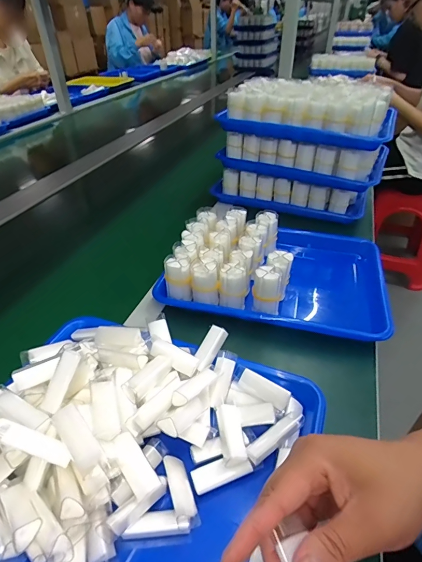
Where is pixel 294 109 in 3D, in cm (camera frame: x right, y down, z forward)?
(14.2, -29.3, 60.8)

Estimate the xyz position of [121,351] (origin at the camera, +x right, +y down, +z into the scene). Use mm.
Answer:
(-102, 81, 405)

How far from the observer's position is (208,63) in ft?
7.787

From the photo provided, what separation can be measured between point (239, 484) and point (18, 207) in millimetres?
1866

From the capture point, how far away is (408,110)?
4.201 feet

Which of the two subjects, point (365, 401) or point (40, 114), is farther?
point (40, 114)

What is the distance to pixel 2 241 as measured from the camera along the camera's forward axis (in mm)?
1822

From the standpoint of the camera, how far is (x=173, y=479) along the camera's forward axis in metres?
0.317

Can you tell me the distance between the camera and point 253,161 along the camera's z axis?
711 mm

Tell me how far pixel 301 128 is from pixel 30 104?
1.160 meters

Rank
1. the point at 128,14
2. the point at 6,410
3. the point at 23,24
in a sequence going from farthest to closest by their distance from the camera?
1. the point at 128,14
2. the point at 23,24
3. the point at 6,410

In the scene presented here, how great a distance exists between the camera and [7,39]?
1.602 metres

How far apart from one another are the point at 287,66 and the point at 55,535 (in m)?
1.233

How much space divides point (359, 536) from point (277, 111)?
24.39 inches

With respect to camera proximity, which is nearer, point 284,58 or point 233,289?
point 233,289

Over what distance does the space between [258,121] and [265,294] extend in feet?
1.198

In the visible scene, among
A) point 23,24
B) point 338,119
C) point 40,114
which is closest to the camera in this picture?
point 338,119

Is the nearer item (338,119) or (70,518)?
(70,518)

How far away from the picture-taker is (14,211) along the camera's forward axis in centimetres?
179.4

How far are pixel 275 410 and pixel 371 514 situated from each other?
174 mm

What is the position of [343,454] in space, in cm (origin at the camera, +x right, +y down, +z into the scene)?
(7.9, 10.3, 21.2)

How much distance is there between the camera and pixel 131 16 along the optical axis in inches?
87.40

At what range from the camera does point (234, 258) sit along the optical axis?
504mm
